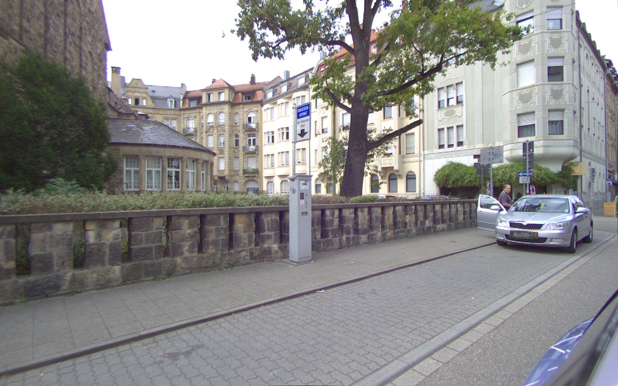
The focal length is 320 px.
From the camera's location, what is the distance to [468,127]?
27186 mm

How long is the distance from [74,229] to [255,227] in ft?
9.79

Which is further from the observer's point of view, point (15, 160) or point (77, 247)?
point (15, 160)

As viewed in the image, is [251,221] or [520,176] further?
[520,176]

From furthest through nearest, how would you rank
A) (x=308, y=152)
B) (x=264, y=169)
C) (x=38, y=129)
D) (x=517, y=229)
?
(x=264, y=169), (x=308, y=152), (x=38, y=129), (x=517, y=229)

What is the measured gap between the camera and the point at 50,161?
31.4 ft

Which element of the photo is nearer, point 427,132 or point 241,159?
point 427,132

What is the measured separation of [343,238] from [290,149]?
3880 cm

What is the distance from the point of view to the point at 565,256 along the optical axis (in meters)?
7.33

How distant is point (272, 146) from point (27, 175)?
40.6 m

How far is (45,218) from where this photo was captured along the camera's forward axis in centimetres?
431

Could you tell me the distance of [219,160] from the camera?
53078 millimetres

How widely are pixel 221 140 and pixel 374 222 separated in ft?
156

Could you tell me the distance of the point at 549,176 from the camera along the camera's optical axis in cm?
2221

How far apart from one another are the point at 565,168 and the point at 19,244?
29229 mm

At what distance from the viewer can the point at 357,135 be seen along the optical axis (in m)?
15.4

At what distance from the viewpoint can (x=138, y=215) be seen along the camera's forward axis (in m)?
5.06

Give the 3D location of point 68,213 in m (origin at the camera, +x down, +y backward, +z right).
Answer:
(0.32, -4.48, -3.31)

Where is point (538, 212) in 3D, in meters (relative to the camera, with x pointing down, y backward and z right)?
(0.59, -8.42, 6.14)

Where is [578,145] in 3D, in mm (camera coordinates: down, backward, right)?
(-2972, -22571, 19332)

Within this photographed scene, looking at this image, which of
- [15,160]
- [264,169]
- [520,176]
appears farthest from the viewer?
[264,169]

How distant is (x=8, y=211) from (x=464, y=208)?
13.3 metres

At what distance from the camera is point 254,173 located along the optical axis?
51878 mm
